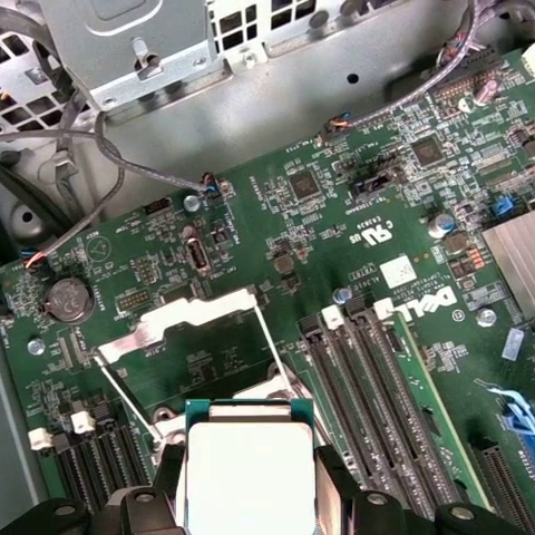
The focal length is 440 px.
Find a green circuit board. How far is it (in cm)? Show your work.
Location: (290, 229)
Opposite edges: (2, 291), (509, 291)
Size in pixels = 509 − 2 = 507 px
Actual size ≈ 23.5 cm
Distance from the camera = focal length × actual size / size in pixels = 440 × 23.5 / 507 = 20.4 cm
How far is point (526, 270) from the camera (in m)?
0.184
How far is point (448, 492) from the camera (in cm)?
18.1
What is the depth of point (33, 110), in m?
0.214
